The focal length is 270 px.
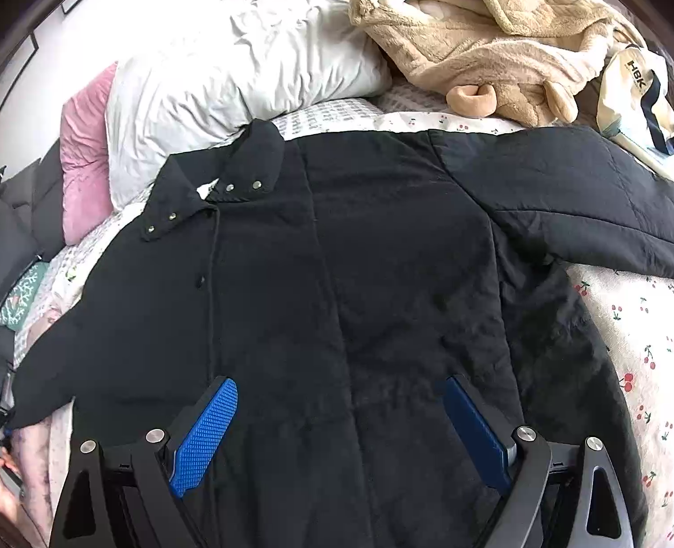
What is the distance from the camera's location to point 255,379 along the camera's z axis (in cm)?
18.3

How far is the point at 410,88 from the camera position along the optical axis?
49.6 cm

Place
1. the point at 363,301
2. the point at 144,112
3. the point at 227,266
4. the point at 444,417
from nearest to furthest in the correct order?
the point at 444,417
the point at 363,301
the point at 227,266
the point at 144,112

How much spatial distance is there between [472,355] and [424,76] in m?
0.487

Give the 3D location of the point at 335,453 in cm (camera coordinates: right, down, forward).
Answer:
(-0.1, 10.5, 13.7)

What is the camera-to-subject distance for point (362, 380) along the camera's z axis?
0.533 ft

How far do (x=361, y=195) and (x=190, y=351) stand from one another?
209mm

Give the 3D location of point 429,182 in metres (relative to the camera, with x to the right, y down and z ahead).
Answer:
(0.080, -0.081, 0.221)

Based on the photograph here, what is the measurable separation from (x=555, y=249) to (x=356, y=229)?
0.155m

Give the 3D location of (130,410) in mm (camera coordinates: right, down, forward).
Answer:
(-207, 128, 189)

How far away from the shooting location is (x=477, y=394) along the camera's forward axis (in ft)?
0.268

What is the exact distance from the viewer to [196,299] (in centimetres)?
25.3

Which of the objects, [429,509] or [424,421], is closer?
[429,509]

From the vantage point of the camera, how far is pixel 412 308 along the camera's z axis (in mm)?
174

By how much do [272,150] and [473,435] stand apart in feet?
1.151

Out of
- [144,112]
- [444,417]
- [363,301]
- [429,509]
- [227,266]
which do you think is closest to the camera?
[429,509]

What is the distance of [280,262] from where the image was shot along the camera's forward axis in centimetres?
23.8

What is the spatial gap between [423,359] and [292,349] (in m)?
0.094

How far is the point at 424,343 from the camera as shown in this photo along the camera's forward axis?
159 mm

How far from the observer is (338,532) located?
102 mm

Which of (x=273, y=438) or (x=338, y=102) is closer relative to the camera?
(x=273, y=438)

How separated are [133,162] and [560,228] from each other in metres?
0.805
